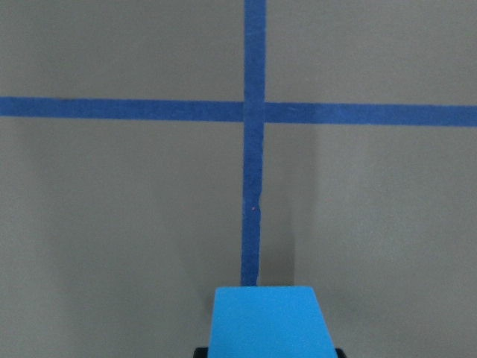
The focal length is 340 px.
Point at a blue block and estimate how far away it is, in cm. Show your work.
Position in the image: (258, 322)
Edge pixels: (212, 322), (324, 322)
Size in pixels = 324 - 212 = 112 px
True size ≈ 4.6 cm
Distance from the camera = focal length × true size / size in pixels = 340 × 4.6 / 112 = 14.0 cm
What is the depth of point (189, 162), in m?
0.178
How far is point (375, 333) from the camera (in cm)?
19.8
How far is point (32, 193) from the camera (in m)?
0.187
